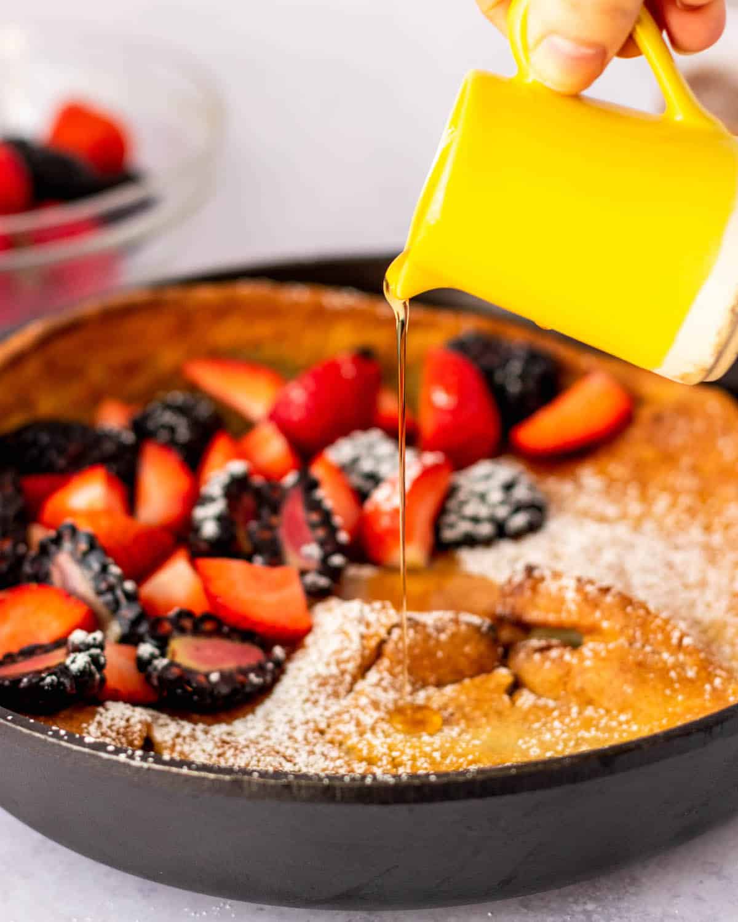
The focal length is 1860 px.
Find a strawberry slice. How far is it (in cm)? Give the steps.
Pixel: (575, 418)
Endpoints: (514, 448), (627, 392)
Span in the image = sqrt((627 - 514)^2 + (448 - 392)^2) = 126 px
Physical span ≈ 3.0 cm
Depth = focal length * physical span / span in the image = 1860 * 3.0 / 126 = 44.3 cm
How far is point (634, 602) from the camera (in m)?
0.373
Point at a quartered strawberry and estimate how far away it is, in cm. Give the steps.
Pixel: (457, 409)
Endpoints: (439, 348), (472, 464)
Span in the image = sqrt((472 - 439)^2 + (464 - 348)^2) = 121 px
Physical span ≈ 2.8 cm
Depth = focal length * physical span / span in the image = 1860 * 2.8 / 121 = 43.0 cm
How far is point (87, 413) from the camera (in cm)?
44.9
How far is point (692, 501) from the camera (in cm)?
41.3
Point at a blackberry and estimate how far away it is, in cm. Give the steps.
Pixel: (206, 662)
Endpoints: (138, 651), (280, 671)
Span in the image = sqrt((280 - 138)^2 + (671 - 651)^2) = 143 px
Physical span ≈ 2.7 cm
Depth = focal length * physical span / span in the image = 1860 * 2.7 / 143 = 35.1 cm
